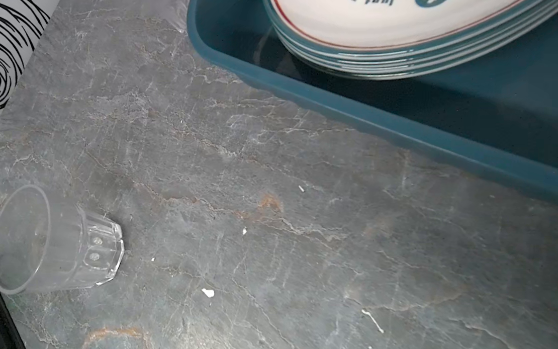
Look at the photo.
In this photo, of the spot at pixel (177, 315) and the spot at pixel (514, 141), the one closer to the camera is the spot at pixel (514, 141).
In camera coordinates, the spot at pixel (434, 322) has a depth of 21cm.
The depth of the spot at pixel (4, 75) exceeds that of the spot at pixel (96, 266) by 23cm.
The straight-line distance between the spot at pixel (514, 141) and the spot at pixel (4, 75) is 67cm.
Taking depth into account, the spot at pixel (96, 266) and the spot at pixel (166, 210) are 8cm apart.
Measured from the camera, the spot at pixel (135, 285) is 28cm away.
The camera sees the spot at pixel (166, 210) at a depth of 30cm.
